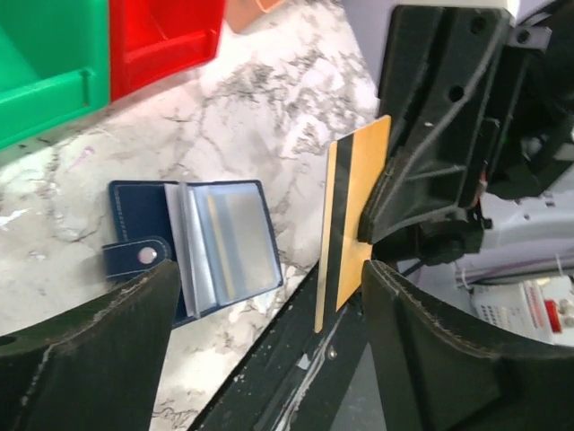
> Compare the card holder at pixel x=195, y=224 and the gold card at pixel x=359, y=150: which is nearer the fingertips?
the gold card
